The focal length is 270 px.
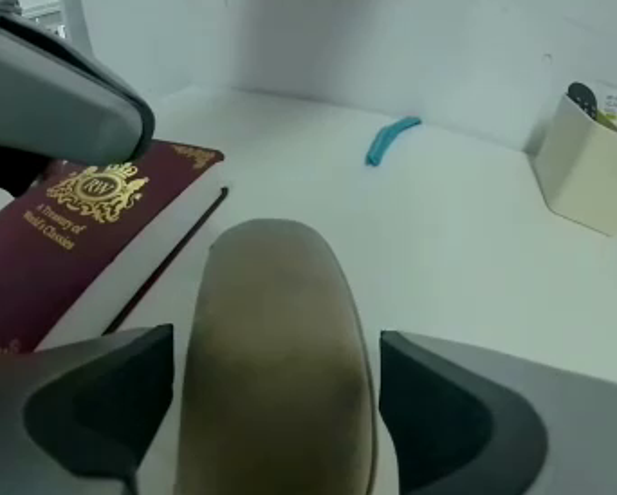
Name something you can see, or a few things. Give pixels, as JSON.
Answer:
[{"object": "glasses case", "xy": [275, 378]}]

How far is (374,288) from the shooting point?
0.191 m

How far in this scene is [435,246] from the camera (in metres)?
0.217

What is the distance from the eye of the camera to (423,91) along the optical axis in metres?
0.340

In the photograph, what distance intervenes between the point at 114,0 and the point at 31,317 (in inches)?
29.22

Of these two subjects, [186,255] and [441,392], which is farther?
[186,255]

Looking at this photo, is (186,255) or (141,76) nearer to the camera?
(186,255)

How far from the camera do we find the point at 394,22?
0.289 meters

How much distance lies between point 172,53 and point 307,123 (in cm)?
37.8

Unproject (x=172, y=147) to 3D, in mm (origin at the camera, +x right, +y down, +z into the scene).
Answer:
(-118, -86, 208)

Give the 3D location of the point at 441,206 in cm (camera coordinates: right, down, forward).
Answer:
(12.6, -3.6, 24.8)

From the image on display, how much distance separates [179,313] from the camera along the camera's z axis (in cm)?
16.1

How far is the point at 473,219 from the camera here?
0.238 metres

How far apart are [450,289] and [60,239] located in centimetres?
26.6

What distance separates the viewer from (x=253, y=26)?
1.165 feet

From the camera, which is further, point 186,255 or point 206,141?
point 206,141

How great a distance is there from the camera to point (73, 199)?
0.157 m
